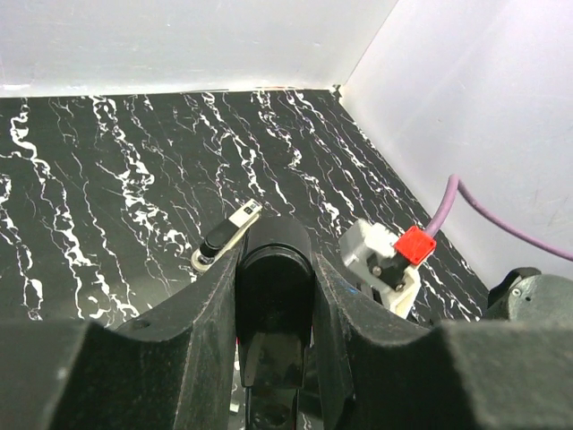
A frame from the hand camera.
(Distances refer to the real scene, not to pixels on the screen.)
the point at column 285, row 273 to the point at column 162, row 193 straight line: 49.5 centimeters
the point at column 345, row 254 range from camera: 24.2 centimeters
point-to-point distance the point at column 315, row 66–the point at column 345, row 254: 77.0 centimeters
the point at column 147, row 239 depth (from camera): 51.4 centimeters
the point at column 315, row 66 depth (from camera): 89.2 centimeters
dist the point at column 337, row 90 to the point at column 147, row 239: 72.0 centimeters
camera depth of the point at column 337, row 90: 99.8 centimeters
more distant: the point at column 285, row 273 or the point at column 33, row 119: the point at column 33, row 119
